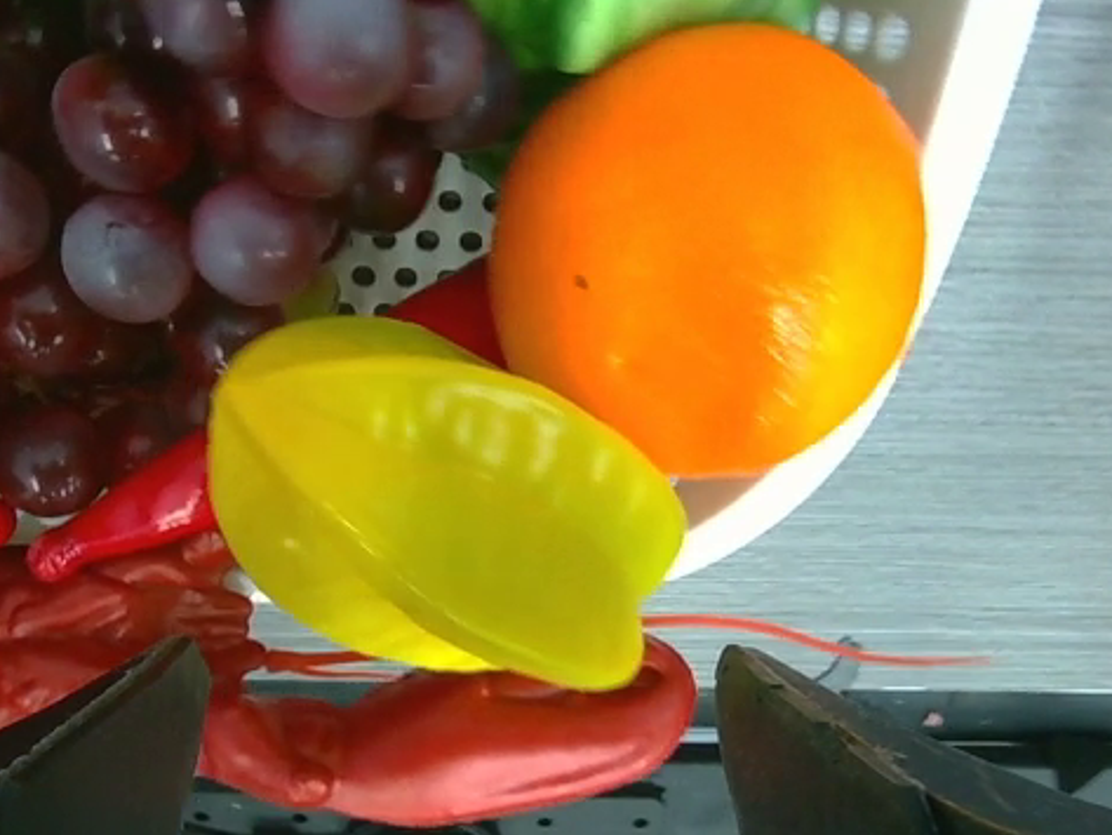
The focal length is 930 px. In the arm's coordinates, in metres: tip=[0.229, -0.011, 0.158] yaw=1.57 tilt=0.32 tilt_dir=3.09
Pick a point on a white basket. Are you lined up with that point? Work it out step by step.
White basket: pixel (943, 38)
Spot straight below the gripper: (463, 656)
Error right in the image ≈ 0.085 m
Error up in the image ≈ 0.085 m
Image right, in the arm's axes = (cos(yaw), sin(yaw)) = (cos(1.57), sin(1.57)) = (0.001, 1.000)
Image up, in the arm's axes = (-sin(yaw), cos(yaw)) = (-1.000, 0.001)
Move = error right · image right + error up · image up = 0.085 · (0.001, 1.000) + 0.085 · (-1.000, 0.001) = (-0.085, 0.085) m
Target = tip + move = (0.229, -0.011) + (-0.085, 0.085) = (0.144, 0.074) m
Distance to move = √((-0.085)² + 0.085²) = 0.120 m
Lined up (within 0.02 m)? 0.120 ≥ 0.02, so no
